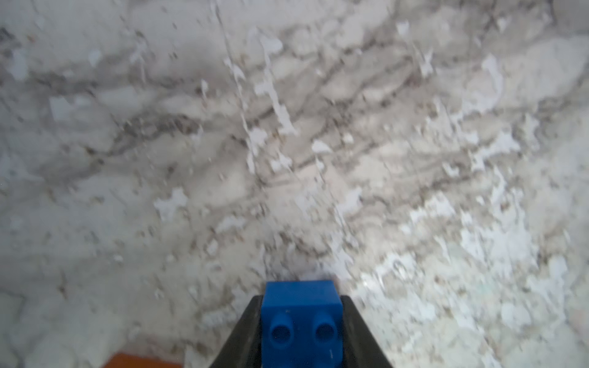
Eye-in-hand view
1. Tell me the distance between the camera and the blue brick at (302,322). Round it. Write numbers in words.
Three inches.
